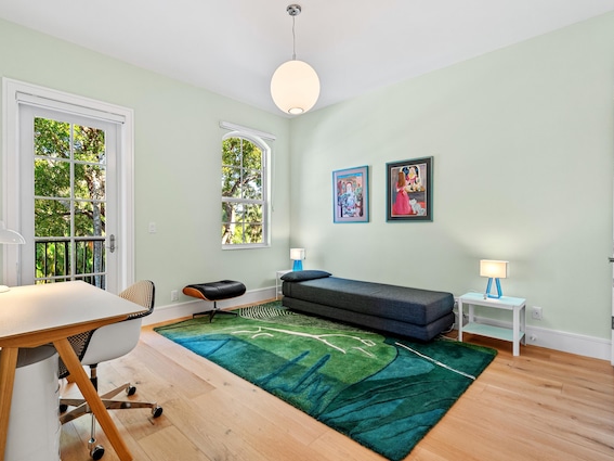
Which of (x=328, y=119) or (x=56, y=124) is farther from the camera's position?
(x=328, y=119)

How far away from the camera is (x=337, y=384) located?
233 centimetres

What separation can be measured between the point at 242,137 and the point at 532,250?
3747 millimetres

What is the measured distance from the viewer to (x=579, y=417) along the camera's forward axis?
2.01 meters

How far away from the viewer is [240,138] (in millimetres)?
4794

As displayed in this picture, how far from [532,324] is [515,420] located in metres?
1.56

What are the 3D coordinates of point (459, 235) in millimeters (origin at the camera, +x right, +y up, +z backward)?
(1617, -58, -3637)

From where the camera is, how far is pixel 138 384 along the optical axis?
2.30 meters

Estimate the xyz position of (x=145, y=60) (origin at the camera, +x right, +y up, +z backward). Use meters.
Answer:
(-1.71, 1.80, -3.47)

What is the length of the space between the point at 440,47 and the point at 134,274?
153 inches

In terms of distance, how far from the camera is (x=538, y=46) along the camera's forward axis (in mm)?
3142

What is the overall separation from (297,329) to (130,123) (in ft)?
9.33

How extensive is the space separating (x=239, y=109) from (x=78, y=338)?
12.1ft

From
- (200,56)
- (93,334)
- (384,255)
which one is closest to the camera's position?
(93,334)

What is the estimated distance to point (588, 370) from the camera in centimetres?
266

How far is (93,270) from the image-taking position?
3.41 meters

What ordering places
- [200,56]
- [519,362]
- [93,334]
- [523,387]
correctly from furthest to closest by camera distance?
[200,56] > [519,362] > [523,387] > [93,334]

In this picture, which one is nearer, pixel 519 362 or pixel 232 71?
pixel 519 362

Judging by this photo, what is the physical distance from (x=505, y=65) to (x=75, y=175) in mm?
4370

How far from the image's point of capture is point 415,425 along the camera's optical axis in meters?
1.87

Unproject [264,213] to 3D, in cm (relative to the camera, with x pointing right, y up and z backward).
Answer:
(-66, 27, -512)

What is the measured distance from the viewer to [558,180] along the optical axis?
3067 millimetres

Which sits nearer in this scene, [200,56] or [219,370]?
[219,370]
